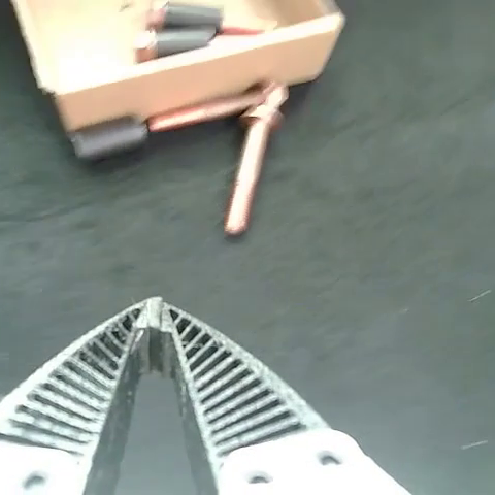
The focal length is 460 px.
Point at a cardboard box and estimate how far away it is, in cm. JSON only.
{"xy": [79, 40], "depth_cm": 25.8}
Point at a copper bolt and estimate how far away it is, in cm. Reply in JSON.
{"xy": [263, 119], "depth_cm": 23.2}
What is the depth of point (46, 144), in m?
0.23
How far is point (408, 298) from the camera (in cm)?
21.2
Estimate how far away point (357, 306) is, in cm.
21.1
